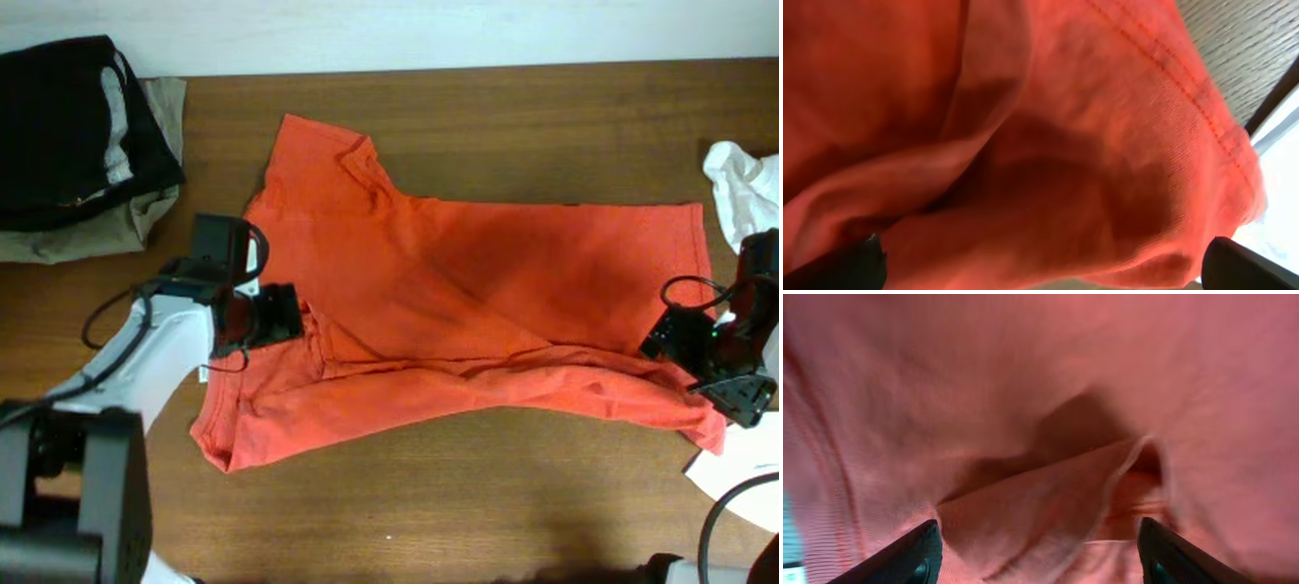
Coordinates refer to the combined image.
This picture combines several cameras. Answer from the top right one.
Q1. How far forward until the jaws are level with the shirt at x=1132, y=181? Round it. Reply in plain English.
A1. In the gripper's forward direction, the gap from the tips to the shirt at x=1132, y=181 measures 5 centimetres.

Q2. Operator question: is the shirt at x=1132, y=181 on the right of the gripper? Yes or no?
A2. yes

